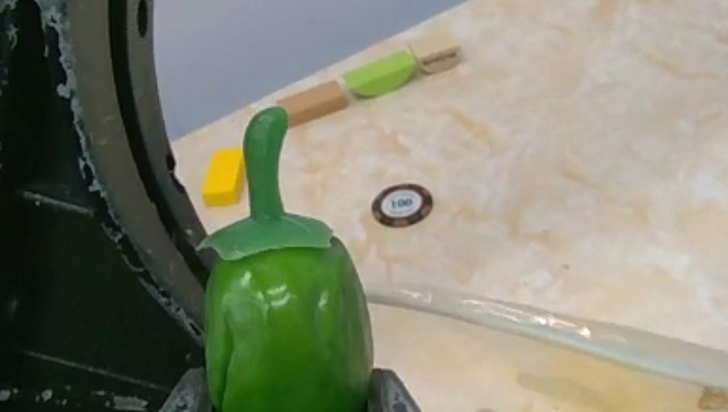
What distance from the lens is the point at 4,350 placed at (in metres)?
0.15

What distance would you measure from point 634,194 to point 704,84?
0.403ft

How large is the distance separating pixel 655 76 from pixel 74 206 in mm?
530

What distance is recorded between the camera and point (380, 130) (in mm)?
613

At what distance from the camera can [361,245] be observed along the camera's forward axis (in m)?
0.52

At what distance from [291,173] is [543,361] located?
0.834ft

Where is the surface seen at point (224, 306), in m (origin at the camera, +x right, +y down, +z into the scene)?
(-0.020, 0.015, 0.116)

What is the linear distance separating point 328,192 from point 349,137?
62 millimetres

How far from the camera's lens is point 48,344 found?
15.2 centimetres

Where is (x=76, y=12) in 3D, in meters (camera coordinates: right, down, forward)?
(-0.045, -0.030, 0.129)

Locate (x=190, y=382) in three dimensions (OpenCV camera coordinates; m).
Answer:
(-0.028, 0.028, 0.129)

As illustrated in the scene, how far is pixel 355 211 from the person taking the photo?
1.797 ft

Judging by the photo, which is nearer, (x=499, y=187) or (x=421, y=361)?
(x=421, y=361)

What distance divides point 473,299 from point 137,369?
325 mm

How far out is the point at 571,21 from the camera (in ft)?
2.22

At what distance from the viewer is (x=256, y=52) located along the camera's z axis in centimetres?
72.5

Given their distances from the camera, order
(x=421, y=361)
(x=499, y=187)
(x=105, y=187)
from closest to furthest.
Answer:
(x=105, y=187)
(x=421, y=361)
(x=499, y=187)

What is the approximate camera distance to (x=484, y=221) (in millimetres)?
518

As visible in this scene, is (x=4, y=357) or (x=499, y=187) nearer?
(x=4, y=357)

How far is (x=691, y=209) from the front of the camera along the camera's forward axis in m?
0.49

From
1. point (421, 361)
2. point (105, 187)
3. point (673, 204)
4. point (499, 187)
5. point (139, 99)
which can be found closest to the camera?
point (105, 187)

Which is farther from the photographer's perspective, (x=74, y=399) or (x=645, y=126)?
(x=645, y=126)

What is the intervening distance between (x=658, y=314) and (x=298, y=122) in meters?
0.31
